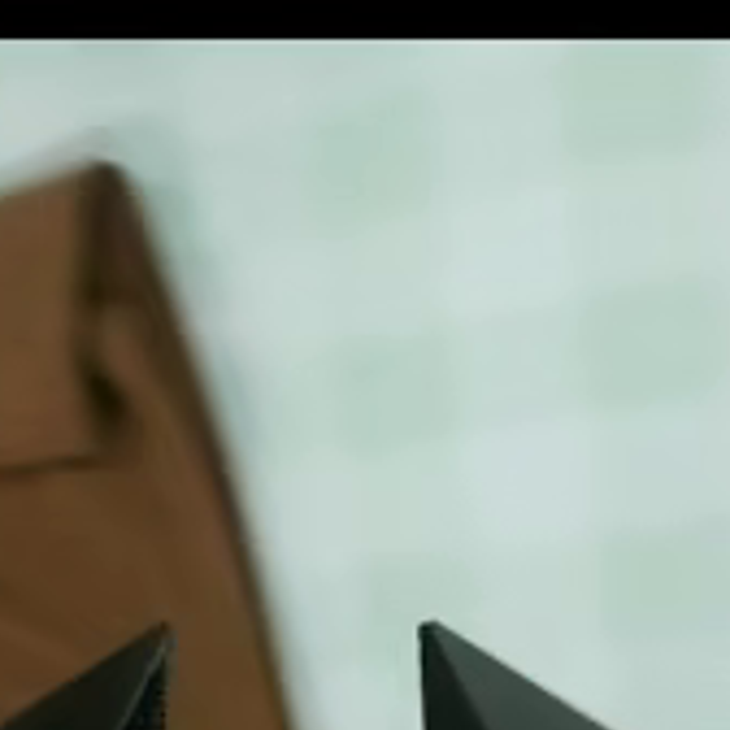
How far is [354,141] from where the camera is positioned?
0.333 meters

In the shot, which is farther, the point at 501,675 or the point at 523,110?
the point at 523,110

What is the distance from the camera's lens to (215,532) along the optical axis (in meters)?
0.354

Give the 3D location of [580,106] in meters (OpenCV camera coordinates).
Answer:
(0.064, -0.077, 0.313)

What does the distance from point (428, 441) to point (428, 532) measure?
3.2cm

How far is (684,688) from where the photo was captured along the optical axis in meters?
0.326

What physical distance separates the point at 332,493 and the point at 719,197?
0.154m

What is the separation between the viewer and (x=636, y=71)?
30.8 centimetres

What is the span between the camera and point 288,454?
35.2 cm

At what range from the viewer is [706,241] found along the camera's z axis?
0.309 meters

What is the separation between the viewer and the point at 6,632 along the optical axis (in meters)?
0.380

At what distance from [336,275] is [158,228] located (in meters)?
0.068

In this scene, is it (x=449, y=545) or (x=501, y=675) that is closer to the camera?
(x=501, y=675)

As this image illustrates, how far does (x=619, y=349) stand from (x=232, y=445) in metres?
0.137

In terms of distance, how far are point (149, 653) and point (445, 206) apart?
0.651 ft

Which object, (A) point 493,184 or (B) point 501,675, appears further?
(A) point 493,184

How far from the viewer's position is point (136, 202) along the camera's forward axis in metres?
0.357

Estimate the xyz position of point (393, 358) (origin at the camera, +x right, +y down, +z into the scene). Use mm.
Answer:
(9, -2, 338)

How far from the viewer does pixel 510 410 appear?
33.0cm

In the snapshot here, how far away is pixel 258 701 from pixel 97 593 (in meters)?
0.075

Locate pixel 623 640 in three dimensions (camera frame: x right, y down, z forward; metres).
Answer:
(0.085, 0.091, 0.329)
